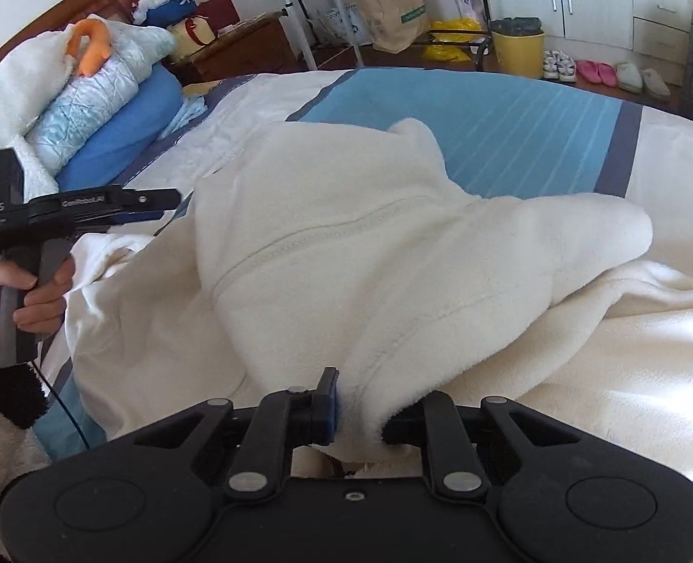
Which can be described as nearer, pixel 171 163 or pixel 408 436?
pixel 408 436

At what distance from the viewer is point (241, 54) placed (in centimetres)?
111.8

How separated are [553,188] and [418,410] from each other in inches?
12.16

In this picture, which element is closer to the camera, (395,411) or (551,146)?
(395,411)

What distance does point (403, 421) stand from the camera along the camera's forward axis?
8.7 cm

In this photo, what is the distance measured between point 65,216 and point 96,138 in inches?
24.24

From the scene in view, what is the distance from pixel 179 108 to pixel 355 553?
3.186 feet

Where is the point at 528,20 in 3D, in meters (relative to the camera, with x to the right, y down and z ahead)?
(0.711, -1.052, 1.033)

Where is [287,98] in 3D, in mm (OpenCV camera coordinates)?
(-120, -371, 662)

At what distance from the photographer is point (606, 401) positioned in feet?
0.46

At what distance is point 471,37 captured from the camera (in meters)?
1.36

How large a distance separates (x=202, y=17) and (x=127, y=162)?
79.2 centimetres

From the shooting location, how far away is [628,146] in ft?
1.00

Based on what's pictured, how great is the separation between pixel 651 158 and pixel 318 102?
0.53 metres

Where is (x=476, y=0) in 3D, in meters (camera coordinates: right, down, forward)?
(0.602, -1.349, 1.263)

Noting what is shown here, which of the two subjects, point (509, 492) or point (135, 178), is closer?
point (509, 492)

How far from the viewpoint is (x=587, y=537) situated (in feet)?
0.11

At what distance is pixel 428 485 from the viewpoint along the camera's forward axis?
55mm

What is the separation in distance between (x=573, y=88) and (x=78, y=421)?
0.81 metres

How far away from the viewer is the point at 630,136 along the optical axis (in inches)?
12.36

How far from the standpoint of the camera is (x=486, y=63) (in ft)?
4.35

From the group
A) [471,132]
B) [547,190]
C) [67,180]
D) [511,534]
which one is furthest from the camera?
[67,180]

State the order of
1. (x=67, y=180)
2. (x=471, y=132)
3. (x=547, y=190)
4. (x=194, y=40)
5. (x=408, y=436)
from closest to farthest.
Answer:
(x=408, y=436), (x=547, y=190), (x=471, y=132), (x=67, y=180), (x=194, y=40)
